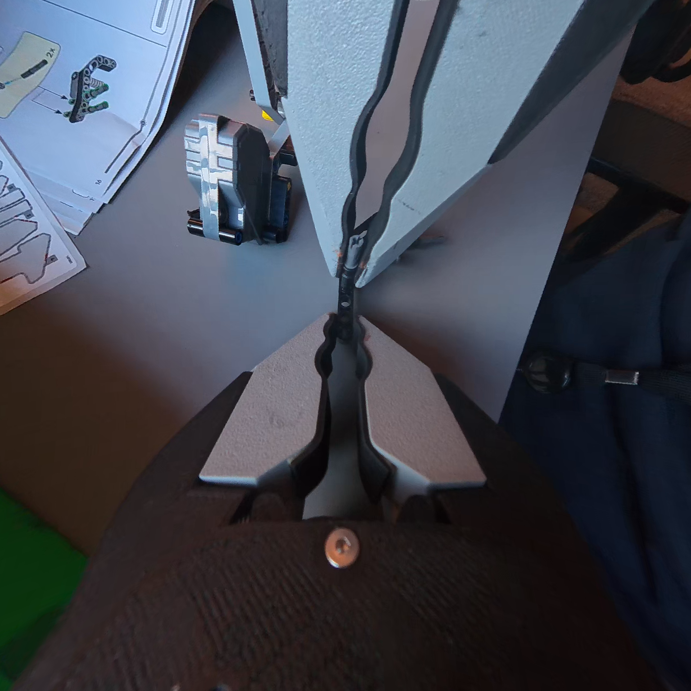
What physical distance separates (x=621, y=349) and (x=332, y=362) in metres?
0.18

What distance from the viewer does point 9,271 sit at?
147 millimetres

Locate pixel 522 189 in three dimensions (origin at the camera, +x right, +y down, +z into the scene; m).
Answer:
(0.113, -0.100, 0.185)

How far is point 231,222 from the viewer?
13.5cm

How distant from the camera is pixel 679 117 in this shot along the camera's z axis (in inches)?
52.39

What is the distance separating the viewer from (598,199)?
1.12 meters

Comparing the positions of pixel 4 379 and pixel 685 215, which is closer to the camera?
pixel 4 379

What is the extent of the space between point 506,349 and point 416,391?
99 mm

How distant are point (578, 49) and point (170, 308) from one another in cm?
17.2

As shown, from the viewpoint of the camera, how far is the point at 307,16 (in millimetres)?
67

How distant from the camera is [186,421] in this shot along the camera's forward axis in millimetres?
138

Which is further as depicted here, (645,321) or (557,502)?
(645,321)

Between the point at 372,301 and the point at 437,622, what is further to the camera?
the point at 372,301

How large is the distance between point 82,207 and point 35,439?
12.1 cm

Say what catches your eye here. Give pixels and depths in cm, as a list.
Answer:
- grey table (149, 317): 14.8 cm
- grey pin (353, 248): 11.3 cm

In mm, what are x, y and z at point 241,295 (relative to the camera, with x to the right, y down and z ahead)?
(-55, -27, 154)

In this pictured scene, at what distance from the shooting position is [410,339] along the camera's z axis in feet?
0.51

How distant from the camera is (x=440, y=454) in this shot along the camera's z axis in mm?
70
